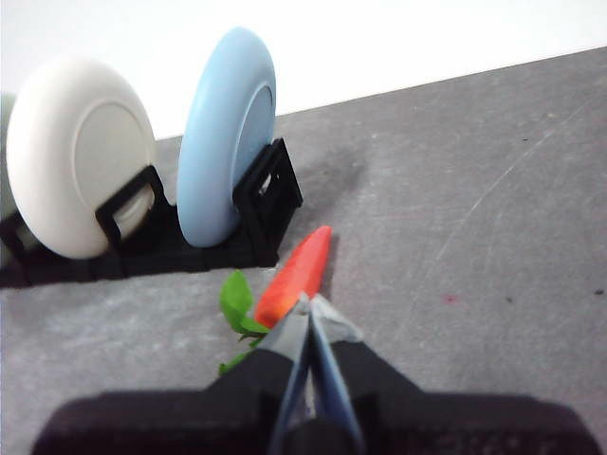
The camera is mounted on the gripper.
closer one? the point at 376,179 / the carrot at 296,273
Format: JSON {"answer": "carrot at 296,273"}
Check if the point at 533,360 is closer to camera than the point at 371,256. Format: JSON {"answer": true}
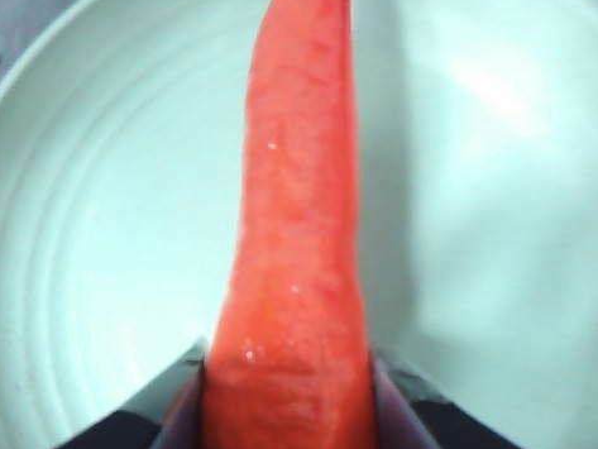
closer one? the point at 483,402 / the plate at 51,263
Format: JSON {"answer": "point at 483,402"}
Check if the point at 501,1 is closer to camera than the point at 469,439. Format: JSON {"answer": false}
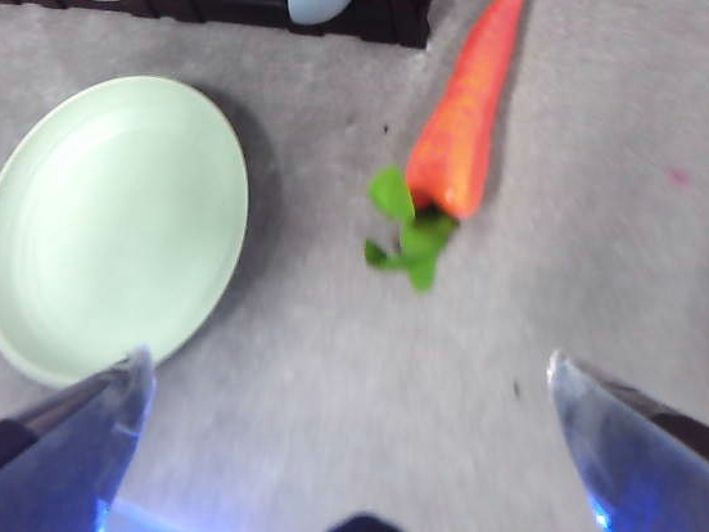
closer one? the toy carrot at 461,129 / the point at 315,34
Format: JSON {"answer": "toy carrot at 461,129"}
Check if the point at 344,84 is closer to camera than the point at 656,140. Format: JSON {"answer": false}
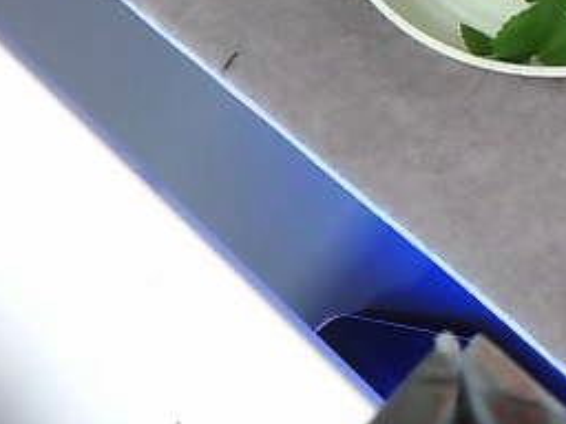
closer one? the point at 45,250 / the point at 553,133
Format: JSON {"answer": "point at 553,133"}
Check if the point at 538,43 is closer to camera than the point at 124,168. Format: JSON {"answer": true}
